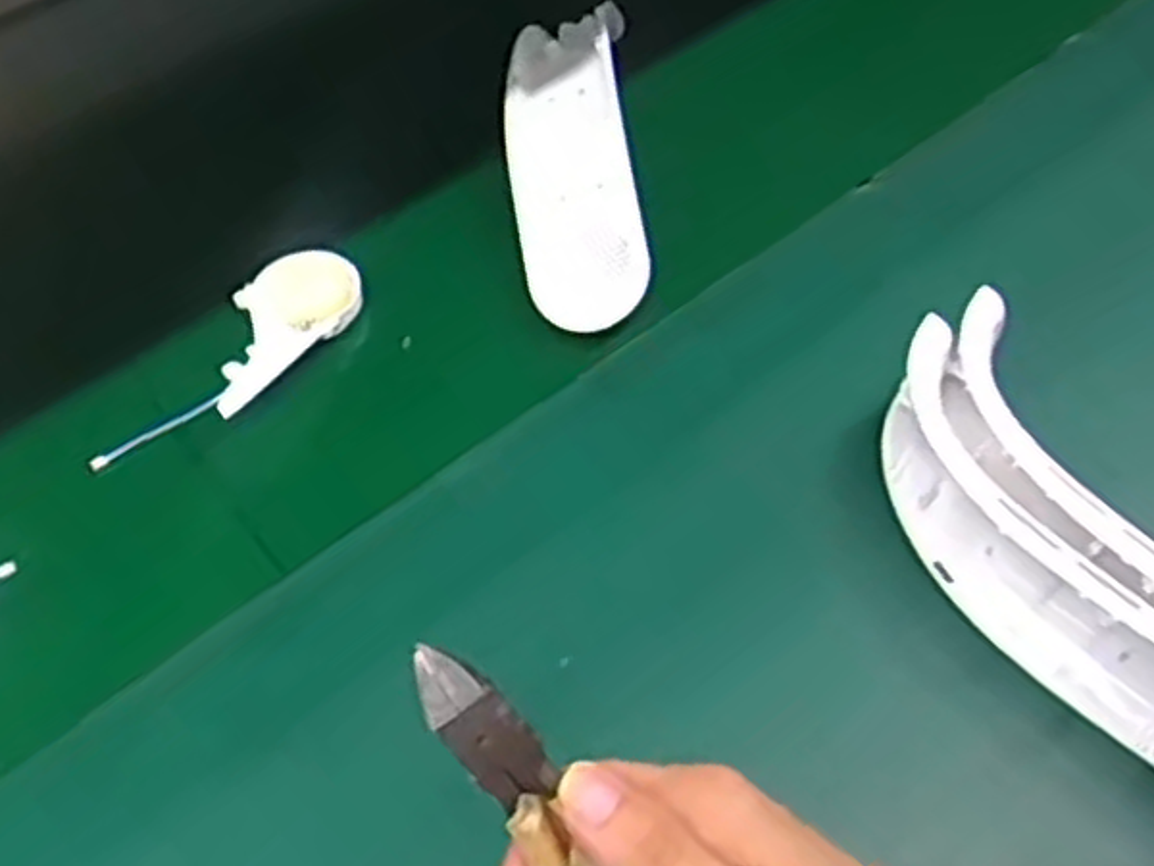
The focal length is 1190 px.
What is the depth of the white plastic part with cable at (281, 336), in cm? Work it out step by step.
Endpoints: (89, 469), (353, 262)
True size ≈ 13.5 cm
Apparent size = √((353 - 89)² + (469 - 262)²) = 335 px
Distance from the camera = focal length · true size / apparent size = 1190 · 13.5 / 335 = 48.0 cm
